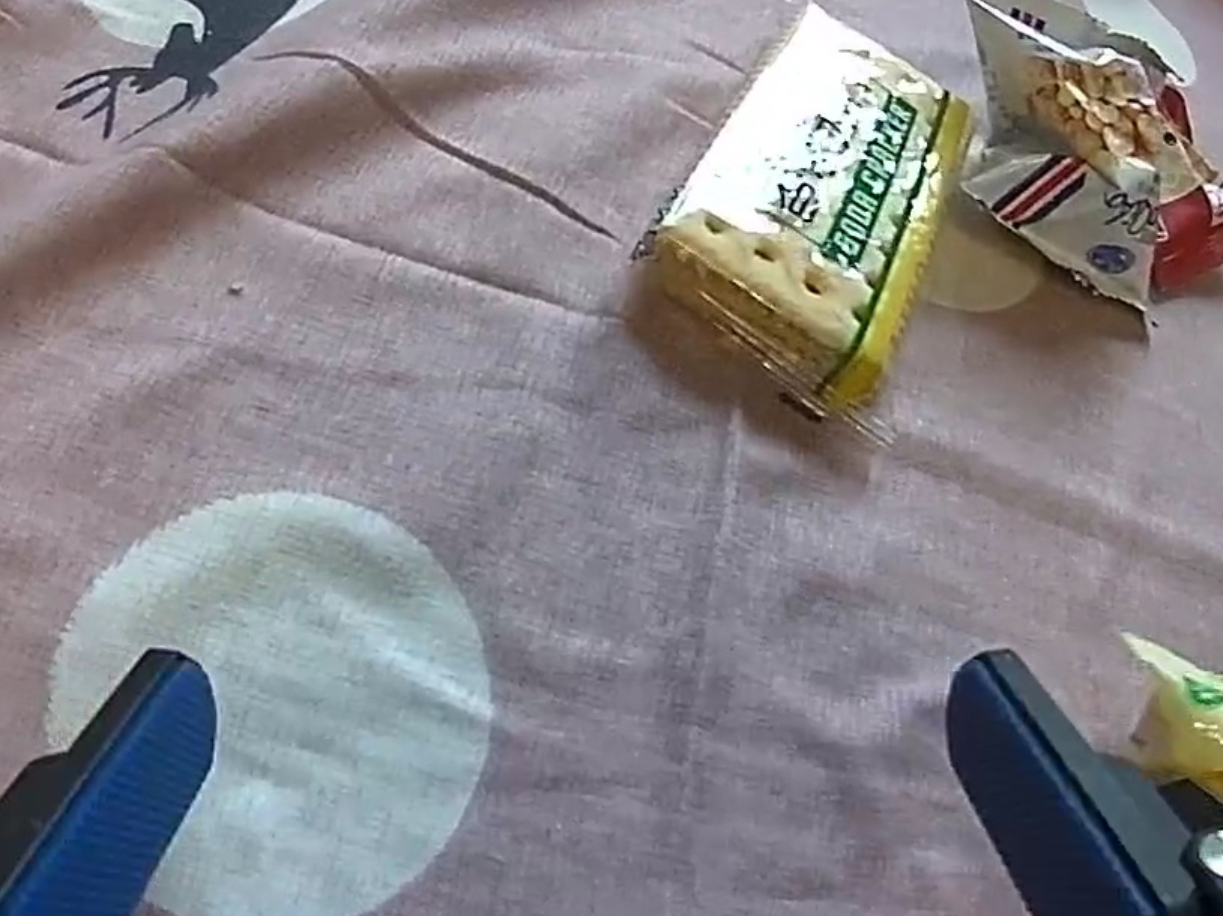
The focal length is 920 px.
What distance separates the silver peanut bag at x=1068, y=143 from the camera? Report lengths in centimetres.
19.7
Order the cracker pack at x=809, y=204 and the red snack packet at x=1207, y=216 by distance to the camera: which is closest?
cracker pack
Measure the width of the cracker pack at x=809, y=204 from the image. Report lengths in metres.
0.053
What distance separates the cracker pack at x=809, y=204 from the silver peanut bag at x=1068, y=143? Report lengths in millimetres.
76
